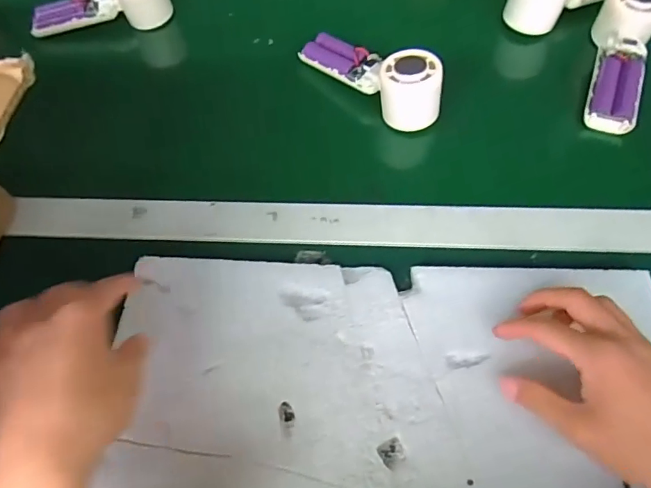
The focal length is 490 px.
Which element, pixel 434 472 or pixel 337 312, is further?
pixel 337 312

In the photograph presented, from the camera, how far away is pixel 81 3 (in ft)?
1.838

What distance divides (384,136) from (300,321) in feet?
0.739

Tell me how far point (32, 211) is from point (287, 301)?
0.844ft

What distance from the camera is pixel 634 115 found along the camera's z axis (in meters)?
0.444

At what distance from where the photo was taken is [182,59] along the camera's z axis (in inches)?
23.39

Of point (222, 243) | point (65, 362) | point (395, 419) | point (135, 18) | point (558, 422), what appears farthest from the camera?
point (135, 18)

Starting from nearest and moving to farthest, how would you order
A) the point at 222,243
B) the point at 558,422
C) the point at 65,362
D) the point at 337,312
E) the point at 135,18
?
the point at 65,362, the point at 558,422, the point at 337,312, the point at 222,243, the point at 135,18

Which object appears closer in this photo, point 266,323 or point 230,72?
point 266,323

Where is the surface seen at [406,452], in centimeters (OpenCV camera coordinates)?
(5.4, 13.9, 32.6)

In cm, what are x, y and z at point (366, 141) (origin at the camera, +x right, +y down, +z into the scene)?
(4.3, -10.9, 51.7)

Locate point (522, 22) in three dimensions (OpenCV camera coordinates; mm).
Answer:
(211, -238, 519)

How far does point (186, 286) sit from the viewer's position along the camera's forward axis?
390mm

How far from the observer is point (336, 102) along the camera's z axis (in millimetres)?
527

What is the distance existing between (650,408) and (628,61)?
1.137 feet

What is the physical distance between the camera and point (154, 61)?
0.597 metres

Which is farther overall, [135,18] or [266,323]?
[135,18]

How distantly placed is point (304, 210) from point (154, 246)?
0.133 metres

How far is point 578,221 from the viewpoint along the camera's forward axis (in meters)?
0.424

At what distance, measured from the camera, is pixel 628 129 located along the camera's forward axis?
1.458 ft

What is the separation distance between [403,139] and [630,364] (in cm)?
29.1

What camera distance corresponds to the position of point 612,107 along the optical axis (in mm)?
448

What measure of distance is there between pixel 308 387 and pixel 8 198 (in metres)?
0.326
